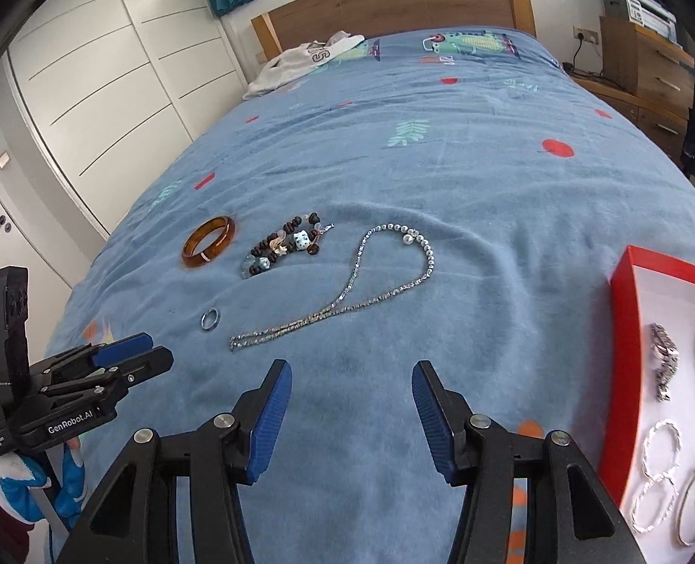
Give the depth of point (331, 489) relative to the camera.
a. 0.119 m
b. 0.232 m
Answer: a
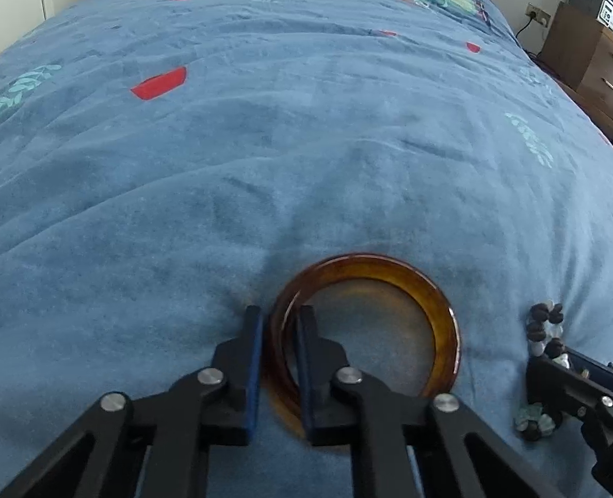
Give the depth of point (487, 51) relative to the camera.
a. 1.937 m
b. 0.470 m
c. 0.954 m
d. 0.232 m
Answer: b
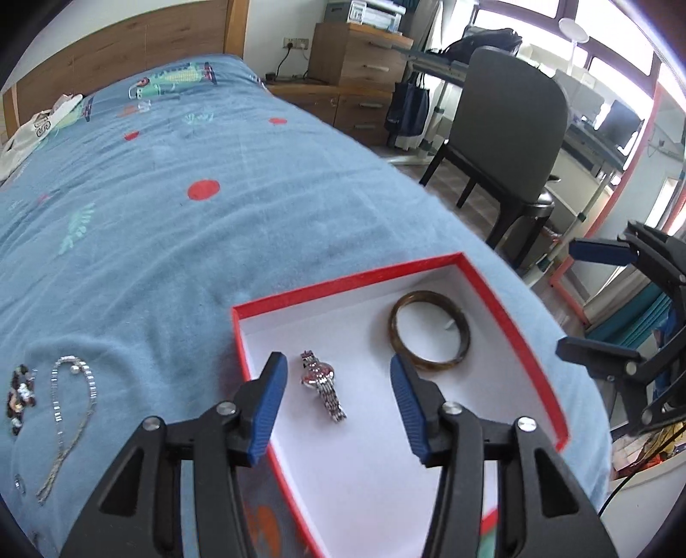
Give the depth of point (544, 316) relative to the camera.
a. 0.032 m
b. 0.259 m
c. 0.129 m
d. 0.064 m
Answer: b
